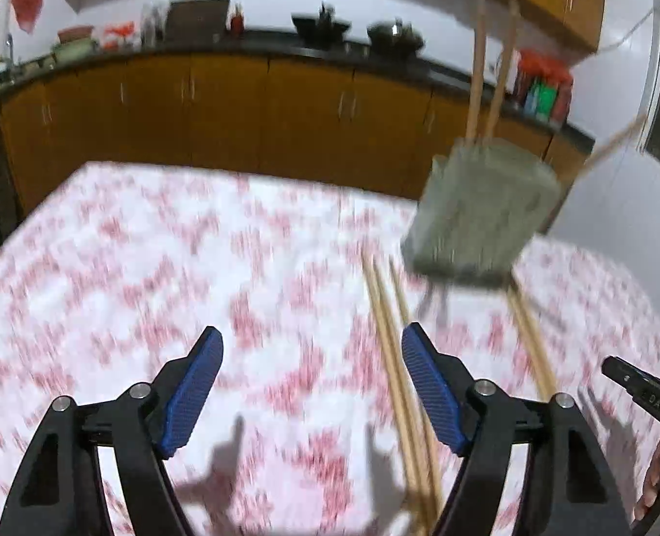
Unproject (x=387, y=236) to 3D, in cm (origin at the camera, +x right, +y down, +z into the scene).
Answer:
(6.7, -3.6, 34.9)

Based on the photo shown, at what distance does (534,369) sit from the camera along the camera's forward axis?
23.7 cm

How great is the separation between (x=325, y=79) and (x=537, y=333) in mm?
1276

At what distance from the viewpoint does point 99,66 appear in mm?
938

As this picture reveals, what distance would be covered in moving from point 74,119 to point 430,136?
1.961 m

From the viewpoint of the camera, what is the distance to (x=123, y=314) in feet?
0.651

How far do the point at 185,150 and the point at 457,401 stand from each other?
5.338ft

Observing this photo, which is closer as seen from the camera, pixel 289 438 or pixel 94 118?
pixel 289 438

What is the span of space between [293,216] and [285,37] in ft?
5.492

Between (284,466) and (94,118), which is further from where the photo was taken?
(94,118)

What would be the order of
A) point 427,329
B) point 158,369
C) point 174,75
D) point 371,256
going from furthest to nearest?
point 174,75 → point 371,256 → point 427,329 → point 158,369

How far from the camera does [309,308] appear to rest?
250mm

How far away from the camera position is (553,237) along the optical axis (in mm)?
1654

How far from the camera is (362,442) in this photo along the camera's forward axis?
17.4 cm

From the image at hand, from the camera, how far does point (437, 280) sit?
1.015 feet

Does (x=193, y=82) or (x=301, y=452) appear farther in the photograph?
(x=193, y=82)

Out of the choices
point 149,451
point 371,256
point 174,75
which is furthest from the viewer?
point 174,75

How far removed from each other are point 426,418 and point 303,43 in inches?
65.67

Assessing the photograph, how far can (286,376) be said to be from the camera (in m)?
0.201

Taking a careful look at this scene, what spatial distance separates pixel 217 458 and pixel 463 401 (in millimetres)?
150

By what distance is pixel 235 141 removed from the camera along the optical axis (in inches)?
52.56

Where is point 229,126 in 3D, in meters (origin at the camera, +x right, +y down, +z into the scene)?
(-0.482, -0.682, 1.273)

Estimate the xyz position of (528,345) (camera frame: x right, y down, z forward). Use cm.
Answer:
(20.9, 8.4, 25.9)
